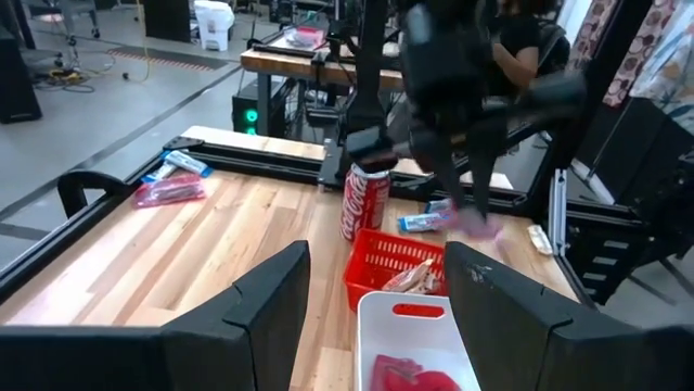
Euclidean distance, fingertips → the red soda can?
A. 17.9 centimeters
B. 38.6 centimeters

B

